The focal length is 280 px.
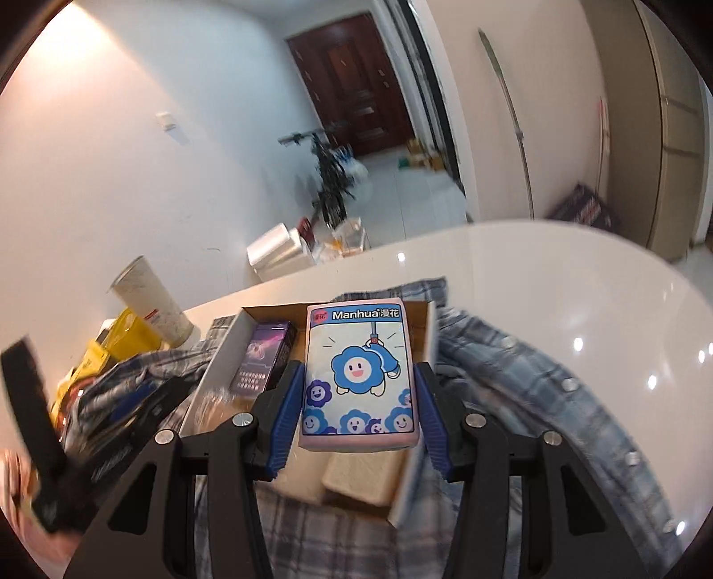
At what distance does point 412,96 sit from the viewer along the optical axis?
2540mm

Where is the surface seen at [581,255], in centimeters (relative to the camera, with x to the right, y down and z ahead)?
(30.3, -5.6, 27.0)

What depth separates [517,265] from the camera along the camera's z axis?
303mm

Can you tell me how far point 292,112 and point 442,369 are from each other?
3.013 m

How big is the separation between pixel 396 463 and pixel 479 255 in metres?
0.288

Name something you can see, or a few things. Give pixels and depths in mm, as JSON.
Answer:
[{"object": "pink Manhua tissue pack", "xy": [356, 374], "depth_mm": 110}, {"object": "box", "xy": [232, 343], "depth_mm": 311}]

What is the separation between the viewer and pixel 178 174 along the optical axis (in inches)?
37.18

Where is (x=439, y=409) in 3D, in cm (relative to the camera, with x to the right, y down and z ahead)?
(2.7, 3.6, 8.0)

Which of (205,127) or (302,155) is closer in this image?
(205,127)

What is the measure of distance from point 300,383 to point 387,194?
8.337 ft

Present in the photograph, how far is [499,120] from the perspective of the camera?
95.2 centimetres

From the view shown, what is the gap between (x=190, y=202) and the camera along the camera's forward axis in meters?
1.016

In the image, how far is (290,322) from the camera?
31.2 cm

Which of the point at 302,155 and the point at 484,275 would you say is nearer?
the point at 484,275

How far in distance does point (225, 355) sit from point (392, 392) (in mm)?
263

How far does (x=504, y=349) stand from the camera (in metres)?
0.221

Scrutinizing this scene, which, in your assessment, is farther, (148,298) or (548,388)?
(148,298)

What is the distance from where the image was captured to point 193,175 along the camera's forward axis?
40.79 inches
